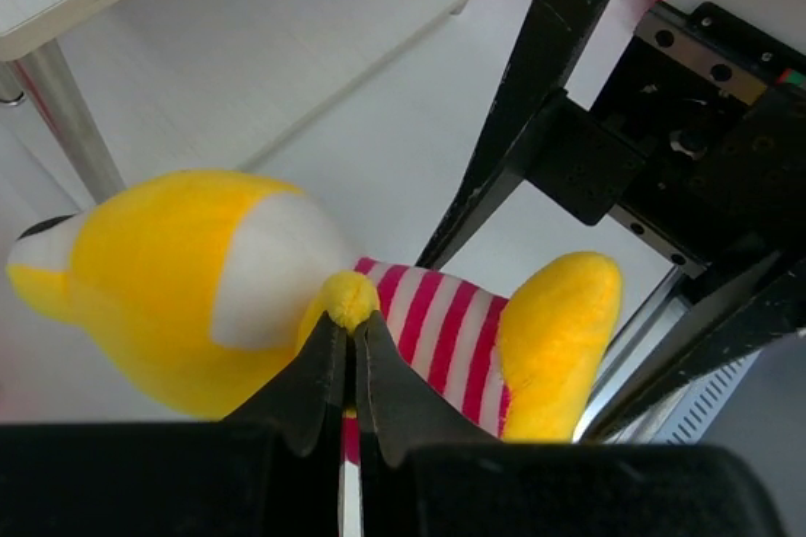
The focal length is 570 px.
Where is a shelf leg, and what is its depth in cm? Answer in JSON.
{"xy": [44, 73], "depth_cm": 25.5}
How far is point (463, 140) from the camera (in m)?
0.633
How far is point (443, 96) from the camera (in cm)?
64.4
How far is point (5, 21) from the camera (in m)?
0.209
